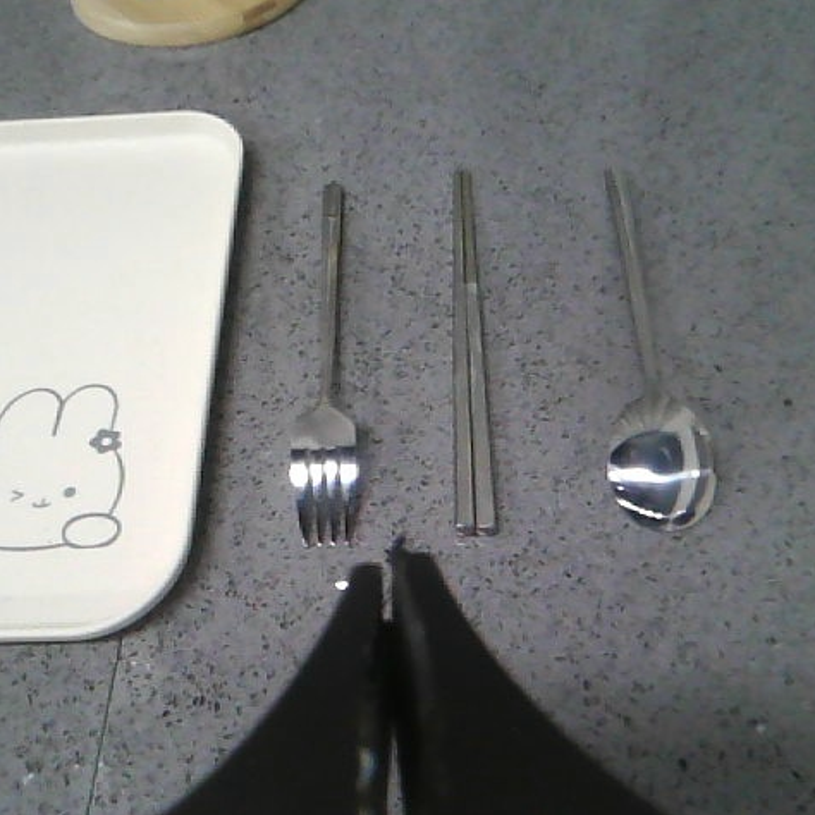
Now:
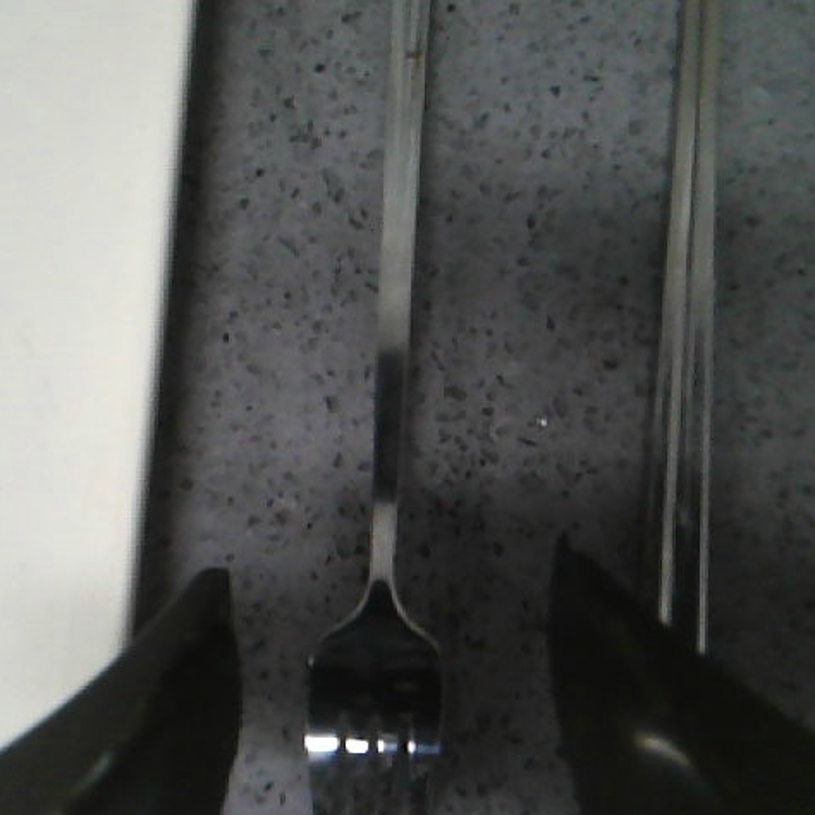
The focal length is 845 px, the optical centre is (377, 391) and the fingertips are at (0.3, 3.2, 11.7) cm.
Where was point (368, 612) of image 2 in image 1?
[319, 409]
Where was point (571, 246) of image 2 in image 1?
[412, 285]
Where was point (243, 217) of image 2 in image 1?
[258, 289]
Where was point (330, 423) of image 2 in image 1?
[301, 361]
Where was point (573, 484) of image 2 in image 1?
[421, 373]
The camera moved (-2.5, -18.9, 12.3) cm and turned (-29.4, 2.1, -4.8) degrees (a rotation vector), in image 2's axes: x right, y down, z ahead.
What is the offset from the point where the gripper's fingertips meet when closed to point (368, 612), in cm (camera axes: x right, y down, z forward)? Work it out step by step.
Same point in image 1: (319, 409)
Lens distortion: small
Without the rotation = (319, 409) rotated by (29.4, -2.1, 4.8) degrees = (296, -70)
Shift in y = -70 - 612 = -682 px
Pixels from centre = -70 - 391 = -461 px
Depth = (focal length × move down - pixels from centre × move ahead) / shift = (845 × (-18.9) - (-461) × 12.3) / (-682) = (-15970.5 - (-5670.3)) / (-682) = -10300.2 / (-682) = 15.1 cm
Right of the camera = (x - centre x) × depth / focal length = (368 - 377) × 15.1 / 845 = -0.2 cm
Down from the camera = (y - centre y) × depth / focal length = (612 - 391) × 15.1 / 845 = 3.9 cm
Offset = (right, down, depth) - fingertips = (-0.2, 3.9, 15.1) - (0.3, 3.2, 11.7) = (-0.5, 0.7, 3.4) cm
Is that point where the fingertips would close? no
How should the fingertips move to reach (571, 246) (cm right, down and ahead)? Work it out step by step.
Same point in image 1: (412, 285)
Lens distortion: small
Without the rotation = (412, 285) rotated by (29.4, -2.1, 4.8) degrees = (417, -231)
Shift in y = -231 - 246 = -477 px
Pixels from centre = -231 - 391 = -622 px
Depth = (focal length × move down - pixels from centre × move ahead) / shift = (845 × (-18.9) - (-622) × 12.3) / (-477) = (-15970.5 - (-7650.6)) / (-477) = -8319.9 / (-477) = 17.4 cm
Right of the camera = (x - centre x) × depth / focal length = (571 - 377) × 17.4 / 845 = 4.0 cm
Down from the camera = (y - centre y) × depth / focal length = (246 - 391) × 17.4 / 845 = -3.0 cm
Offset = (right, down, depth) - fingertips = (4.0, -3.0, 17.4) - (0.3, 3.2, 11.7) = (3.7, -6.2, 5.7) cm
Is that point where the fingertips would close? no
